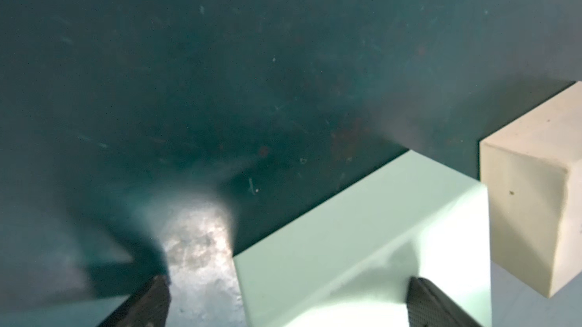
left or right for the cream box located at (568, 181)
right
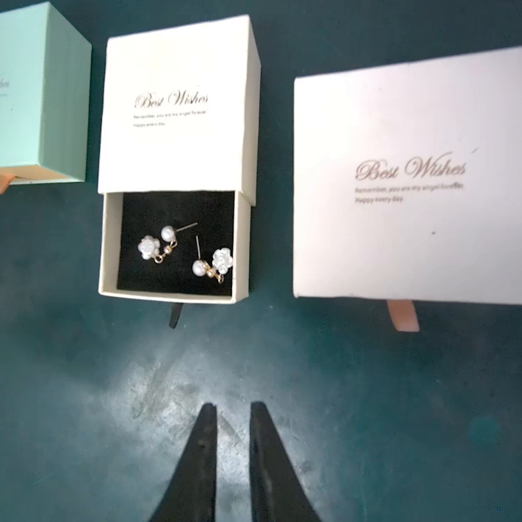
left or right for the mint-green square box located at (4, 90)
left
